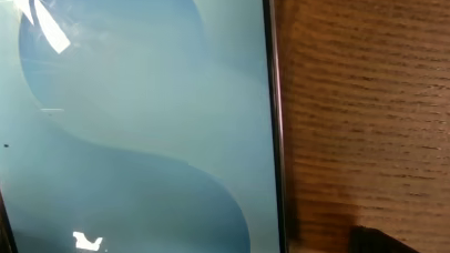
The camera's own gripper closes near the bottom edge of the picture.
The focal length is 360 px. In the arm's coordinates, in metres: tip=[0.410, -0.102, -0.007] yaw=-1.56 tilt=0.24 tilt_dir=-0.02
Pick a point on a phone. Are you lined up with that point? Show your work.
Phone: at (105, 10)
Going straight down, the gripper lands at: (185, 241)
Error right in the picture ≈ -0.019 m
Error up in the picture ≈ 0.059 m
Picture right, in the arm's axes = (cos(yaw), sin(yaw)) = (cos(-1.56), sin(-1.56)) = (0.011, -1.000)
Picture up, in the arm's axes = (-sin(yaw), cos(yaw)) = (1.000, 0.011)
Move = error right × picture right + error up × picture up = -0.019 × (0.011, -1.000) + 0.059 × (1.000, 0.011) = (0.059, 0.020) m
Goal = tip + move = (0.410, -0.102) + (0.059, 0.020) = (0.469, -0.082) m
Distance to move = √(0.059² + 0.020²) = 0.062 m
Lined up (within 0.02 m)? 0.062 ≥ 0.02, so no
